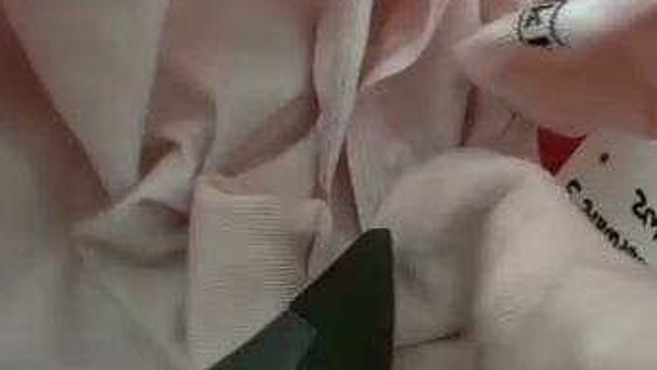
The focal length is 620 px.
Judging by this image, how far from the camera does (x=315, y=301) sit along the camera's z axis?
78 millimetres

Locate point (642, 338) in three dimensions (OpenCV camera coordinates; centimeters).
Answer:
(3.3, 1.6, 6.3)

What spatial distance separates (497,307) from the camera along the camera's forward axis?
3.34 inches

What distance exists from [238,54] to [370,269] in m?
0.05

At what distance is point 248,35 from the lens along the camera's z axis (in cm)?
11.6

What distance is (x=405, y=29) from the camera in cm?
11.0

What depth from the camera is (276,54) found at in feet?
0.38

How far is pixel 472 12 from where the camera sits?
0.11m

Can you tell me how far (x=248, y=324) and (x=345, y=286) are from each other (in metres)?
0.04

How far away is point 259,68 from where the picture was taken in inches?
4.59

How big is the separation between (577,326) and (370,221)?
54mm

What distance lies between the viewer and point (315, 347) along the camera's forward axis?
6.7cm

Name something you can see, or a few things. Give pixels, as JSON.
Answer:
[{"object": "pale pink garment", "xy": [418, 254]}, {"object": "white care label", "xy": [640, 194]}]

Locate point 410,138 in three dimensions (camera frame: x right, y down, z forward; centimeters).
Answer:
(1.6, -0.9, 11.9)
